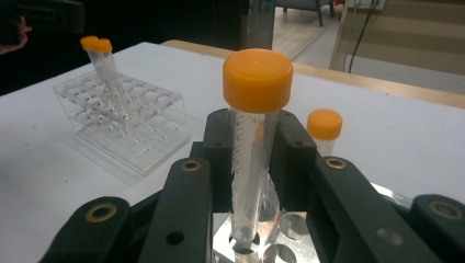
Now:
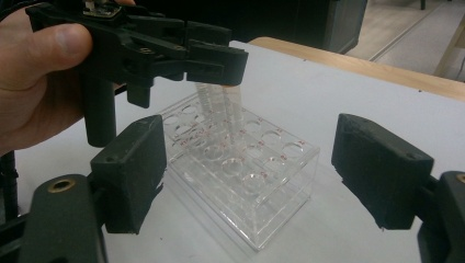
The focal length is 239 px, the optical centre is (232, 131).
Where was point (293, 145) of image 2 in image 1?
[165, 95]
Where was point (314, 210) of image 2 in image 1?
[191, 147]
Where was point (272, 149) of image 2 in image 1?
[149, 99]
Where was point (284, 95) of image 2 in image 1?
[181, 79]
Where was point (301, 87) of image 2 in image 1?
[196, 73]
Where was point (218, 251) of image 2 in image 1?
[115, 180]
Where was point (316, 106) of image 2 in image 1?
[205, 85]
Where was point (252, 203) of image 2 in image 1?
[127, 126]
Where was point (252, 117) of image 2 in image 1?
[139, 83]
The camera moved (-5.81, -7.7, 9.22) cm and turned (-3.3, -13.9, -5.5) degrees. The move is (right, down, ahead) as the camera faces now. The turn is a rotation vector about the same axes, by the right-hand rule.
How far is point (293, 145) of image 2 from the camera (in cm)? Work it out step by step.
Same point in image 1: (165, 95)
Lens distortion: small
Corrected for the turn = (165, 95) rotated by (3.3, 13.9, 5.5) degrees = (228, 79)
Disparity in y = 79 − 145 = -66 px
Pixels from centre = 79 − 131 = -52 px
Depth = (focal length × move down − pixels from centre × move ahead) / disparity = (239 × (-7.7) − (-52) × 9.22) / (-66) = (-1840.3 − (-479.44)) / (-66) = -1360.86 / (-66) = 20.6 cm
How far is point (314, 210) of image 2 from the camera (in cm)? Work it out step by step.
Same point in image 1: (191, 147)
Lens distortion: small
Corrected for the turn = (191, 147) rotated by (3.3, 13.9, 5.5) degrees = (249, 132)
Disparity in y = 132 − 210 = -78 px
Pixels from centre = 132 − 131 = 1 px
Depth = (focal length × move down − pixels from centre × move ahead) / disparity = (239 × (-7.7) − 1 × 9.22) / (-78) = (-1840.3 − 9.22) / (-78) = -1849.52 / (-78) = 23.7 cm
